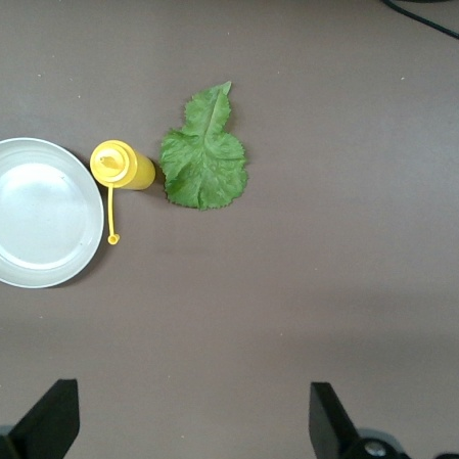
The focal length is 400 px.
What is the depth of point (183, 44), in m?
0.520
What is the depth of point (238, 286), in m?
0.560
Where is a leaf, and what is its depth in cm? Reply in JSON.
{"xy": [203, 158], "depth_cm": 52.4}
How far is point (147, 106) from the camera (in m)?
0.529
